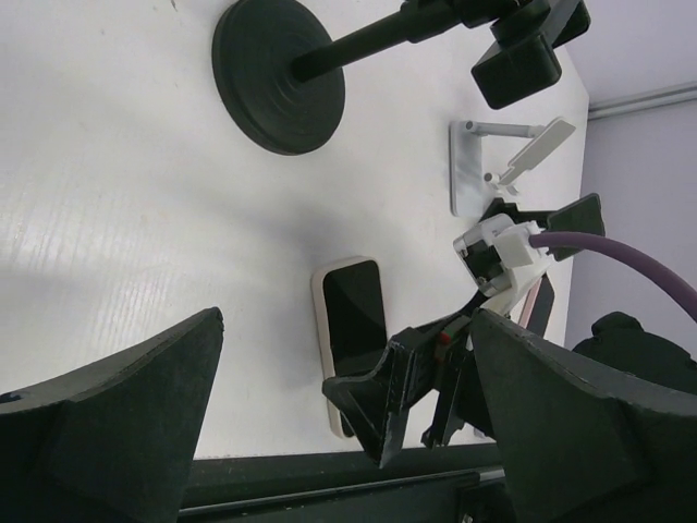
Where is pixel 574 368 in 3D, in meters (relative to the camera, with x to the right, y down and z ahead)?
(0.048, 0.021, 0.091)

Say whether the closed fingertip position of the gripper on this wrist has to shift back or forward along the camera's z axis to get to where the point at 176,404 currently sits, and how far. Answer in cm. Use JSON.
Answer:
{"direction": "back", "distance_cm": 4.0}

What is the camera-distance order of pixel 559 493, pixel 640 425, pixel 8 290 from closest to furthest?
pixel 640 425 → pixel 559 493 → pixel 8 290

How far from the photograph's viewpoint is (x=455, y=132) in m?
0.485

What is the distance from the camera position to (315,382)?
1.145ft

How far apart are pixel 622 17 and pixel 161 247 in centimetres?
83.2

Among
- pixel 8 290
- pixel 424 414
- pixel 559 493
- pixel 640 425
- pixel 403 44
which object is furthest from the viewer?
pixel 424 414

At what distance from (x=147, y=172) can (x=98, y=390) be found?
7.94 inches

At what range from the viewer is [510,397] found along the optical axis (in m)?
0.113

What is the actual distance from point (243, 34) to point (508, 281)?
0.231 meters

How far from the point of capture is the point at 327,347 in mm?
348

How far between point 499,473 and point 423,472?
0.192m

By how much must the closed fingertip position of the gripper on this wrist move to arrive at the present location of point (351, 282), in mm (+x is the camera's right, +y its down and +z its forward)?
(2, -5, 213)

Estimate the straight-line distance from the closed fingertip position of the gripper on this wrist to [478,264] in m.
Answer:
0.122

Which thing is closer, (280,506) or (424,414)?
(280,506)

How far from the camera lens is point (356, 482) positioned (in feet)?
1.293

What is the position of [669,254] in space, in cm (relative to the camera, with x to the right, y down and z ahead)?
(58.3, -2.6, 77.3)

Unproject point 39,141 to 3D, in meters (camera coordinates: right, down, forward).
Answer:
(-0.155, -0.063, 0.211)

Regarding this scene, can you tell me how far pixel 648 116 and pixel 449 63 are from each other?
62.0 centimetres

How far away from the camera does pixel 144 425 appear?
93mm

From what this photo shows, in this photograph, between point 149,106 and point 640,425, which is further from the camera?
point 149,106

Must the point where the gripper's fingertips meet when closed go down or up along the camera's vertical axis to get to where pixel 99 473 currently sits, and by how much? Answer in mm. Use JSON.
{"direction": "down", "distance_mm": 20}

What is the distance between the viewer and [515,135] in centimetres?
46.5

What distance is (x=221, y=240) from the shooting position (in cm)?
28.4

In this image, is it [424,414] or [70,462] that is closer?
[70,462]

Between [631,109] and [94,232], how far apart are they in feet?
3.323

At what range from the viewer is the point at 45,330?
215 mm
